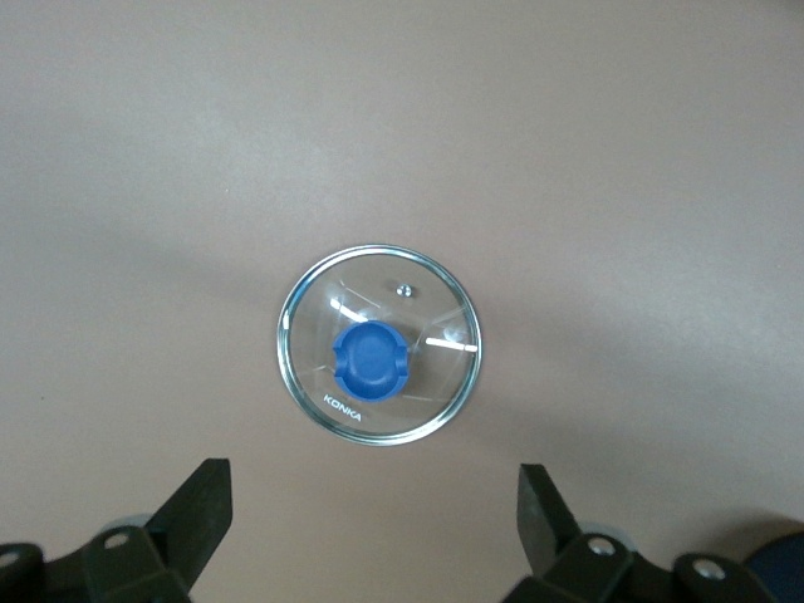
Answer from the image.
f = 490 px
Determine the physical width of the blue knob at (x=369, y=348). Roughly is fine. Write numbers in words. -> Five centimetres
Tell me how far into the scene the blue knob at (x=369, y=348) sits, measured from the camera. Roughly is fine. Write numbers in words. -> Thirty-six centimetres
